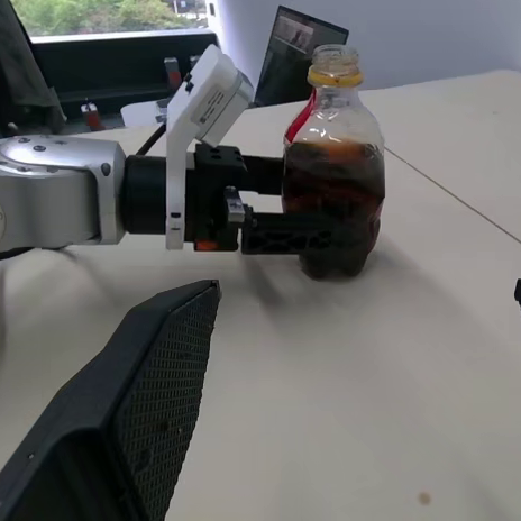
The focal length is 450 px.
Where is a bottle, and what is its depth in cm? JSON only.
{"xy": [332, 142], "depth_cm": 26.7}
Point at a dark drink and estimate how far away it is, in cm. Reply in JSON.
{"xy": [335, 181], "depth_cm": 27.2}
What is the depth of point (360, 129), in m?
0.273
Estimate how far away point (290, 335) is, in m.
0.280
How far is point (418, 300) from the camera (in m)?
0.304
